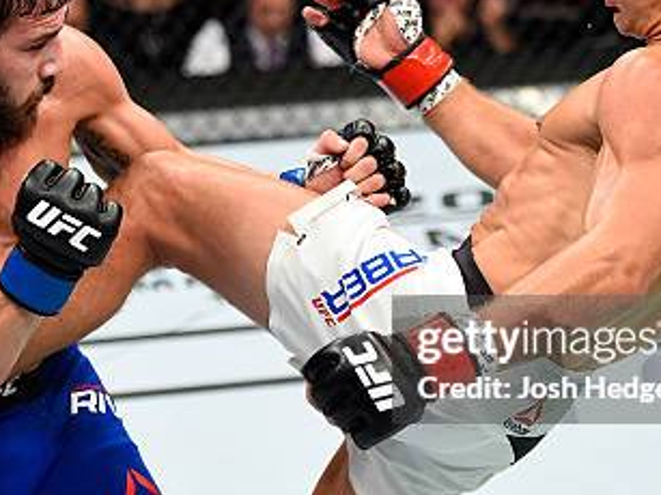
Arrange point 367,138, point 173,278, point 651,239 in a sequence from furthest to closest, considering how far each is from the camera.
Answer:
point 173,278
point 367,138
point 651,239

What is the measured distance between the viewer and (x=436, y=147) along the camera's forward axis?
6.16m

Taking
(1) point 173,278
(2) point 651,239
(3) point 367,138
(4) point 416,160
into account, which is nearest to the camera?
(2) point 651,239

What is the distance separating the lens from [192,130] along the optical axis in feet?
21.4

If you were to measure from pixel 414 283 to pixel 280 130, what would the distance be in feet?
13.5

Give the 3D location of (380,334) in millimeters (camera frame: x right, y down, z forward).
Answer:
(61, 108, 2298)

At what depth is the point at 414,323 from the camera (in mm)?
2409

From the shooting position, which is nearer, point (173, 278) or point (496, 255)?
point (496, 255)

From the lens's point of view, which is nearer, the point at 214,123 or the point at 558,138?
the point at 558,138

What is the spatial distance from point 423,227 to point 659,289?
9.10ft

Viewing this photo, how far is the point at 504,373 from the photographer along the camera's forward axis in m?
2.41

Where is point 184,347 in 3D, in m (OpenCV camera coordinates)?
(-0.35, 0.24, 4.42)

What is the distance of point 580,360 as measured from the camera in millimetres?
2401

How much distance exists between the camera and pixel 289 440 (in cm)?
384

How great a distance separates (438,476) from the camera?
2.51 m

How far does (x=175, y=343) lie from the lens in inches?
175

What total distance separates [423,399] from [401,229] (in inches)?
118

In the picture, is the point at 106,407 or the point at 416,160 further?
the point at 416,160

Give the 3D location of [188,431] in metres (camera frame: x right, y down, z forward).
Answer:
(-0.30, 0.39, 3.89)

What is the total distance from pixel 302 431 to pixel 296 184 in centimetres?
134

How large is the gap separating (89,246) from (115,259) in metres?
0.39

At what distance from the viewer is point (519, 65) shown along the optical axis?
703cm

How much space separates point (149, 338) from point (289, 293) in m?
2.08
